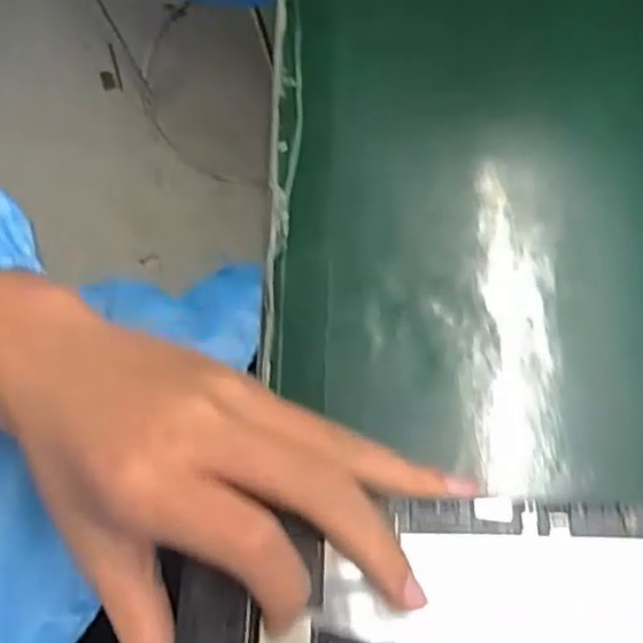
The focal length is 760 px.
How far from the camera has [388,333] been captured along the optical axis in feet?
0.98

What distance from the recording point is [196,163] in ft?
3.89

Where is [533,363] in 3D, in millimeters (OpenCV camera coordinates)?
(82, 17, 287)

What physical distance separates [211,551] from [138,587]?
0.05 meters

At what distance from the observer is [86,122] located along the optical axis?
1244mm

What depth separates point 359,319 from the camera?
0.30 m

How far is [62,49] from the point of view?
1.28 meters

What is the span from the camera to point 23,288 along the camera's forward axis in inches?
11.83

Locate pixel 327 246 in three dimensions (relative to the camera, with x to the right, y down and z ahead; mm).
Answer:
(4, -29, 315)

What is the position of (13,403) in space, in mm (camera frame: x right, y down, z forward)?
(-103, 29, 265)

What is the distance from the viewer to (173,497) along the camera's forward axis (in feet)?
0.72

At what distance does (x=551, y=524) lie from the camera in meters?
0.24

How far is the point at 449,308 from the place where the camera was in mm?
297

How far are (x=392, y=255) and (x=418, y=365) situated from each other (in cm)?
4.6
